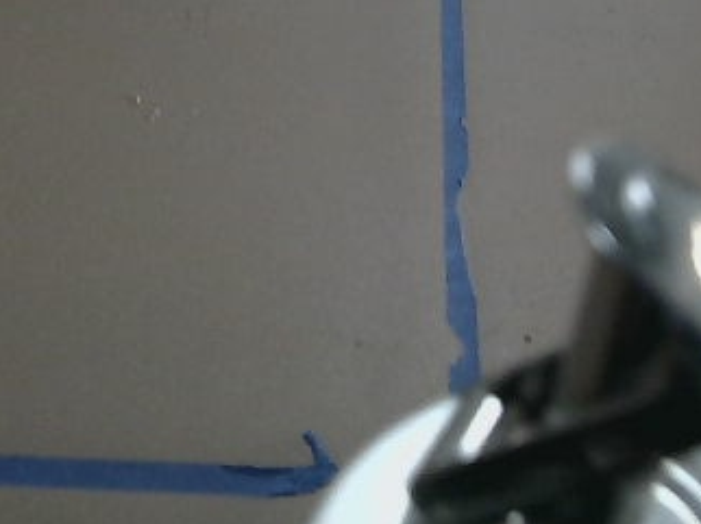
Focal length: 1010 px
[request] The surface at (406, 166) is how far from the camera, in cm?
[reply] Around 38.6 centimetres.
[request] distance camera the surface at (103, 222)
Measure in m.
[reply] Around 0.360 metres.
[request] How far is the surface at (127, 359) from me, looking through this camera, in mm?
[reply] Close to 317 millimetres.
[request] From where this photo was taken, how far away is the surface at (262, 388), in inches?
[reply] 12.2 inches or so.
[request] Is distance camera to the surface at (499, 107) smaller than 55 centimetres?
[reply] Yes.
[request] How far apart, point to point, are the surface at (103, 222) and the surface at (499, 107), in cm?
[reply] Around 16.6 centimetres, point to point.
